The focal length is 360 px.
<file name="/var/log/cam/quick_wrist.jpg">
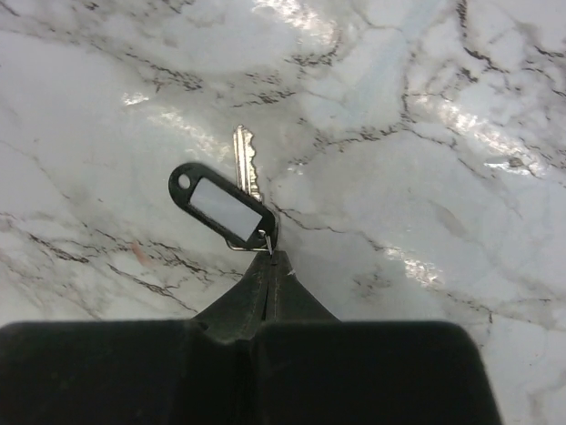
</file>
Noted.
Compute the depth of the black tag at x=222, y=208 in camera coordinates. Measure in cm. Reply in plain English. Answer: 15.1 cm.
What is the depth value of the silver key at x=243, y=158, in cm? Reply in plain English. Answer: About 14.5 cm.
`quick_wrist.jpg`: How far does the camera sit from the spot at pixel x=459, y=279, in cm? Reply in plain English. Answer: 15.0 cm or so.
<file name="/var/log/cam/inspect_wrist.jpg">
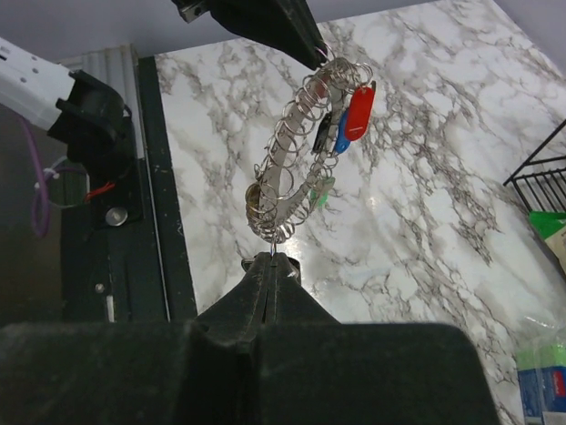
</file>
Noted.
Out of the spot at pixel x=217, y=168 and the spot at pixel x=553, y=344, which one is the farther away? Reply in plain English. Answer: That's the spot at pixel x=217, y=168.
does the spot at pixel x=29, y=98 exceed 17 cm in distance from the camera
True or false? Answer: True
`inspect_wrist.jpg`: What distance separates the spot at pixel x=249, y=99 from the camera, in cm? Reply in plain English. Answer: Maybe 61.4 cm.
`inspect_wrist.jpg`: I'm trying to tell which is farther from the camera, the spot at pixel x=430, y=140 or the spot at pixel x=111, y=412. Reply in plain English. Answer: The spot at pixel x=430, y=140.
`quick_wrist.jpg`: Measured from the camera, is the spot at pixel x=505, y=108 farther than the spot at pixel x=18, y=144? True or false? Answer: False
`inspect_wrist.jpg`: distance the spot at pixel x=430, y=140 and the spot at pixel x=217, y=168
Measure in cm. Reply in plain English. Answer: Looks like 33.9 cm.
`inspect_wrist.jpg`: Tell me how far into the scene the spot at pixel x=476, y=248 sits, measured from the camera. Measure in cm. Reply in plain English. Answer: Maybe 47.3 cm.
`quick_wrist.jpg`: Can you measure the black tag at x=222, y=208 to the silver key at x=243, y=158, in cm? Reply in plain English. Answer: It's about 2.3 cm.
